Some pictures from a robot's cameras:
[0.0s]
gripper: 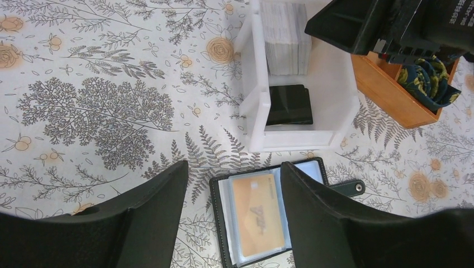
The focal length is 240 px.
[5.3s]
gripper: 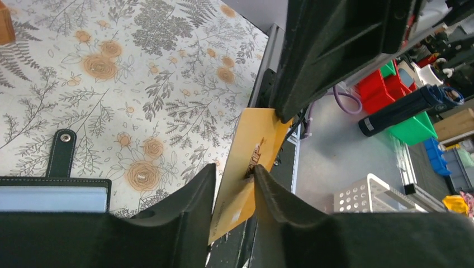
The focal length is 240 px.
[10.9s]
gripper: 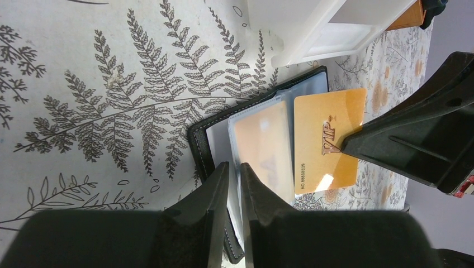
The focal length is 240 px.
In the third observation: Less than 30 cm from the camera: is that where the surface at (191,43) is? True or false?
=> True.
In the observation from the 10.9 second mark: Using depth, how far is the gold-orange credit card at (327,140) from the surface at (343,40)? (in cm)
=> I get 7.3 cm.
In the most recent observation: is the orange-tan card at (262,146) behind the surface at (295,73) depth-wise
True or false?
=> False.
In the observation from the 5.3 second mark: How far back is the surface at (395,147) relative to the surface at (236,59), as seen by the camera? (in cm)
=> 24.0 cm farther.
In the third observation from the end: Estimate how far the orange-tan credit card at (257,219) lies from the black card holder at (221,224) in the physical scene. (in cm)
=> About 4.2 cm, straight-line.
